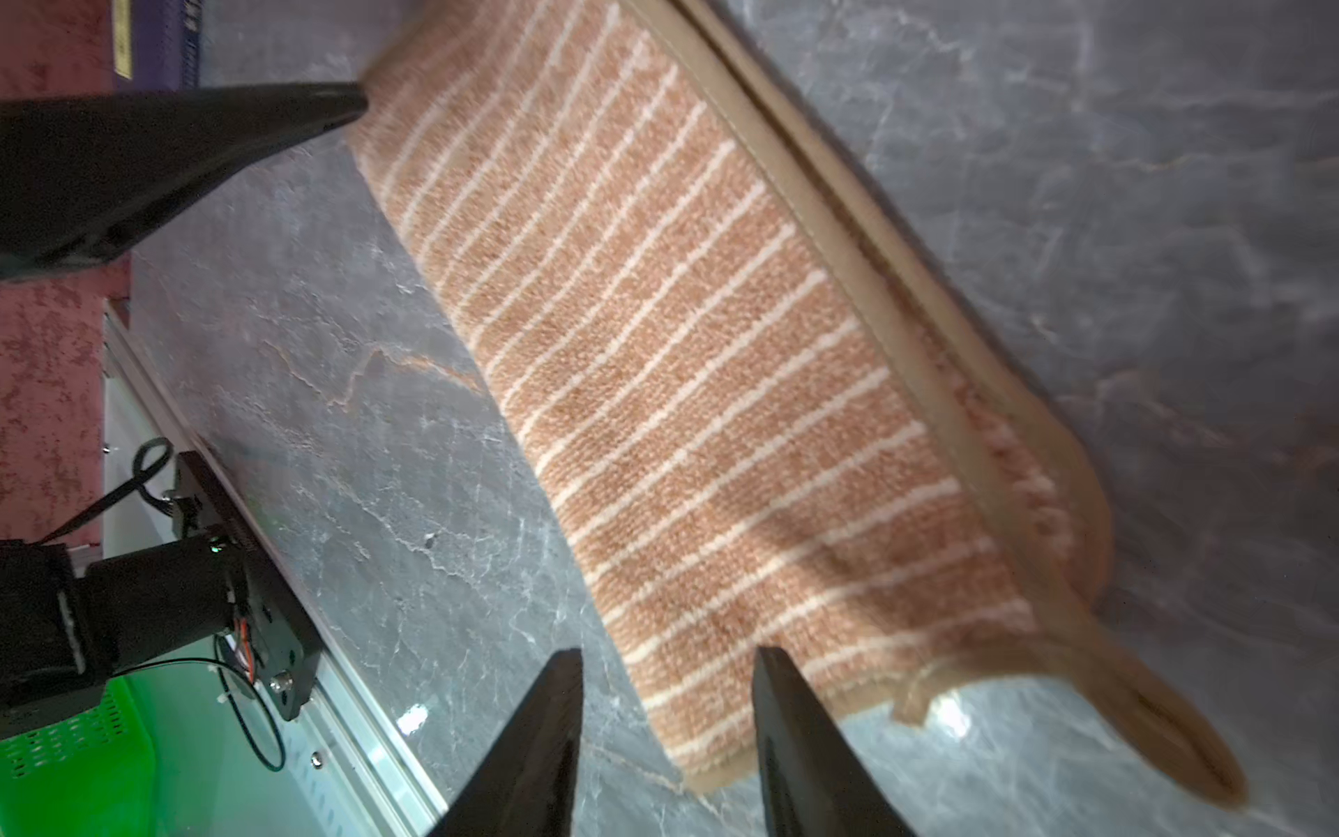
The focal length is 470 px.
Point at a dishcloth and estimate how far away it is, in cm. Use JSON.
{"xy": [811, 480], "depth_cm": 12.6}
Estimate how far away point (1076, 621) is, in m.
0.10
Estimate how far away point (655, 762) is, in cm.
16.6
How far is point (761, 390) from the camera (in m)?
0.13
